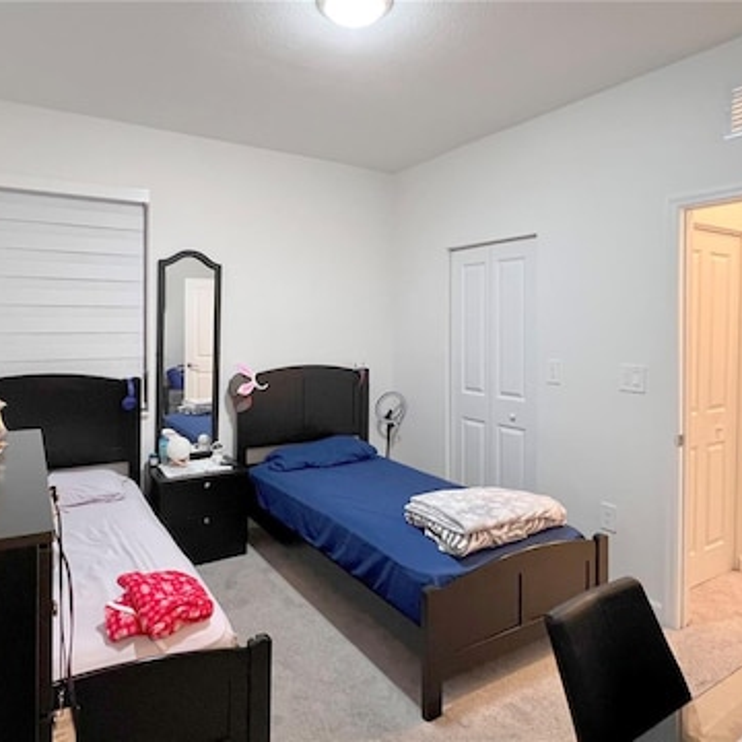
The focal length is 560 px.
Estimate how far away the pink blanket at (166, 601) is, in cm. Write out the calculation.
Edge pixels: (104, 609), (214, 601)
Actual size ≈ 34.0 cm
Size in the image = sqrt((214 - 104)^2 + (609 - 601)^2) = 110 px
Distance from the camera = focal length * actual size / size in the image = 560 * 34.0 / 110 = 173.1 cm
